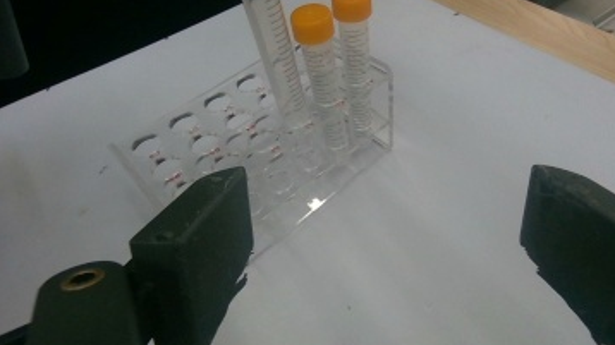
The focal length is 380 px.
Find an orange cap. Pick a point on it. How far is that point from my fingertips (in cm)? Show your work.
Where the fingertips would meet: at (389, 214), depth ≈ 11.2 cm
Orange cap: at (344, 11), depth ≈ 19.0 cm
Forward = object depth − fingertip depth = 19.0 − 11.2 = 7.8 cm
Right of the fingertips ≈ -1.7 cm
Down from the fingertips ≈ -9.9 cm
Distance = √(forward² + right² + down²) = √(7.8² + (-1.7)² + (-9.9)²) = 12.7 cm
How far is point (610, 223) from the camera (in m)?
0.069
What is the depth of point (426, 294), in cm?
21.9
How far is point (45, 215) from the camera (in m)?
0.274
